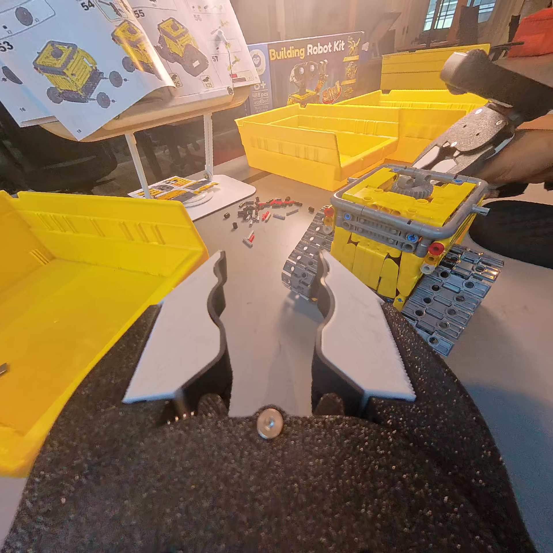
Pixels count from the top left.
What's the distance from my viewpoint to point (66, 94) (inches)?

about 10.2in

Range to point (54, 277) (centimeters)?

about 32.2cm

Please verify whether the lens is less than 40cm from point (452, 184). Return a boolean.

true

